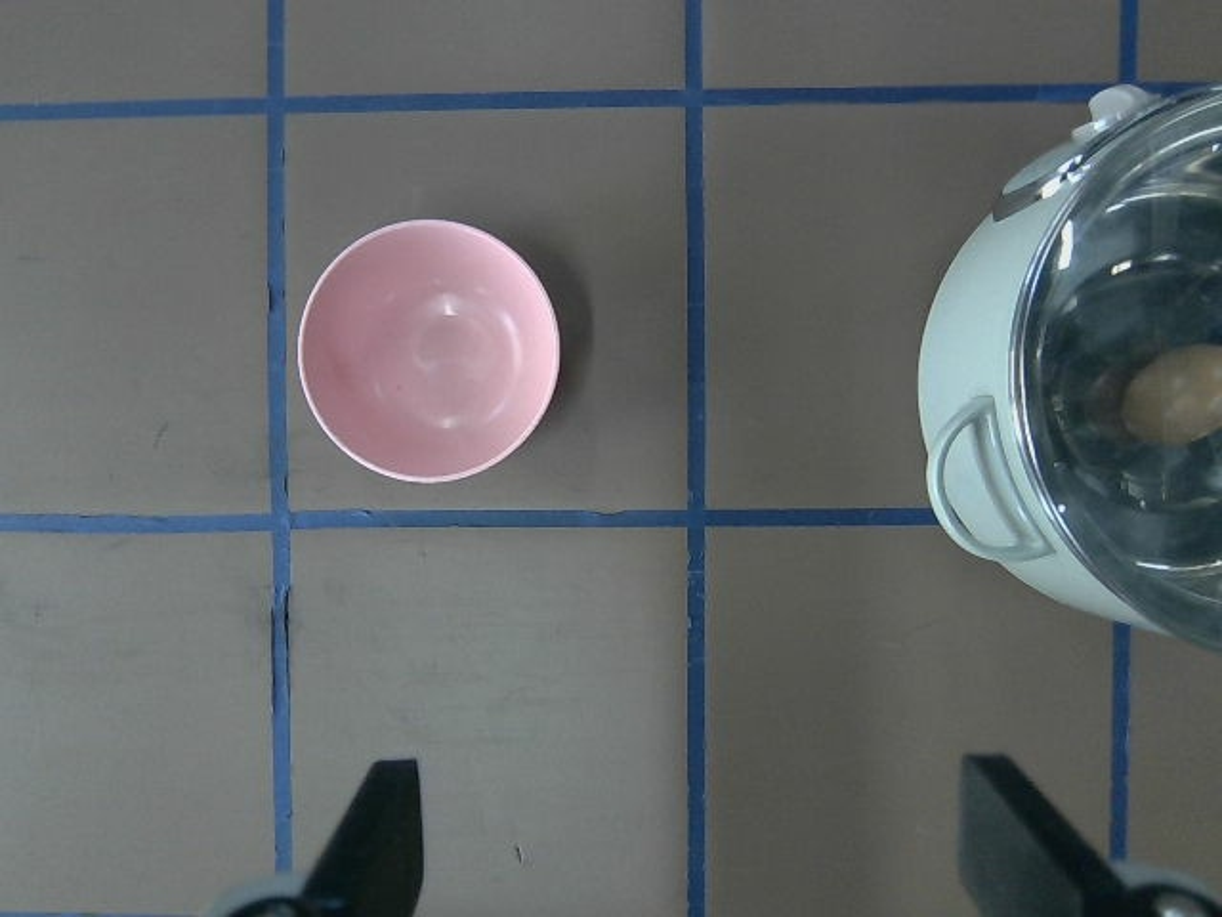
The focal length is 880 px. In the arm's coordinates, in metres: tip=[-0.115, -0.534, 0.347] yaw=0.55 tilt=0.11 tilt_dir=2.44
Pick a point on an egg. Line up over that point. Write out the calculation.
Egg: at (1173, 396)
Where the gripper would land: (659, 559)
Gap right in the image: about 0.257 m
Gap up in the image: about 0.088 m
Image right, in the arm's axes = (cos(yaw), sin(yaw)) = (cos(0.55), sin(0.55)) = (0.853, 0.523)
Image up, in the arm's axes = (-sin(yaw), cos(yaw)) = (-0.523, 0.853)
Move = gap right * image right + gap up * image up = 0.257 * (0.853, 0.523) + 0.088 * (-0.523, 0.853) = (0.173, 0.209) m
New position = tip + move = (-0.115, -0.534) + (0.173, 0.209) = (0.058, -0.325) m
Length of the move = sqrt(0.173^2 + 0.209^2) = 0.271 m
Lined up before moving (within 0.02 m)? 0.271 >= 0.02, so no
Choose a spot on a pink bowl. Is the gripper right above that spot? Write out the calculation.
Pink bowl: at (430, 339)
Where the gripper would land: (659, 559)
Gap right in the image: about -0.129 m
Gap up in the image: about 0.126 m
Image right, in the arm's axes = (cos(yaw), sin(yaw)) = (cos(0.55), sin(0.55)) = (0.853, 0.523)
Image up, in the arm's axes = (-sin(yaw), cos(yaw)) = (-0.523, 0.853)
Move = gap right * image right + gap up * image up = -0.129 * (0.853, 0.523) + 0.126 * (-0.523, 0.853) = (-0.176, 0.040) m
New position = tip + move = (-0.115, -0.534) + (-0.176, 0.040) = (-0.291, -0.494) m
Length of the move = sqrt((-0.176)^2 + 0.040^2) = 0.180 m
Lined up (within 0.02 m)? 0.180 >= 0.02, so no
